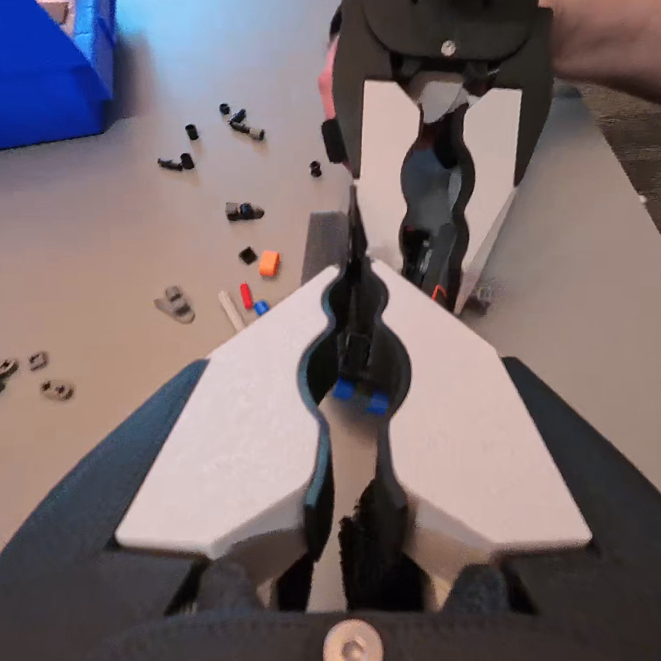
Looking at the surface at <221, 86> and the surface at <46, 346>, the camera sits closer to the surface at <46, 346>.
distance from the surface at <279, 17> to the surface at <486, 231> is roughly 31.5 centimeters
The surface at <186, 550> has a depth from the camera of 6.5 centimeters.
From the viewpoint of this photo, the surface at <163, 255> is 29.0 centimeters away.
Of the surface at <279, 17> and the surface at <486, 231>, the lower depth value goes to the surface at <486, 231>.
Seen from the camera, the surface at <407, 17> lies at a depth of 19.3 centimeters.
A string stretched from the surface at <407, 17> to the surface at <186, 550> would measure 20.8 centimeters.
